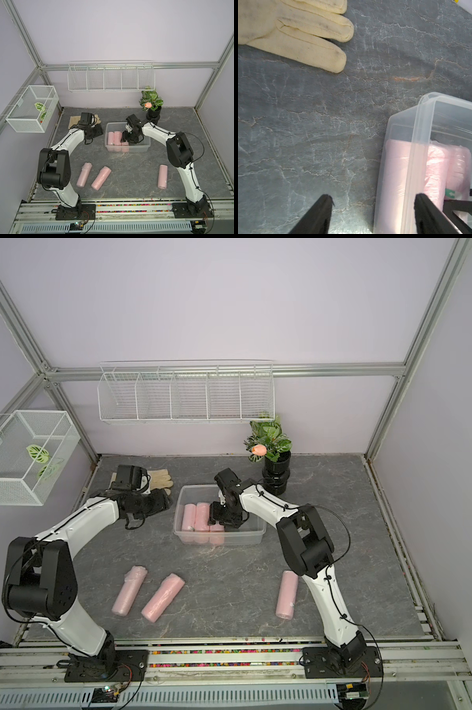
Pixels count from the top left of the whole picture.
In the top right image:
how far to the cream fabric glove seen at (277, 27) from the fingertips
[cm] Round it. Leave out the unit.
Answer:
19
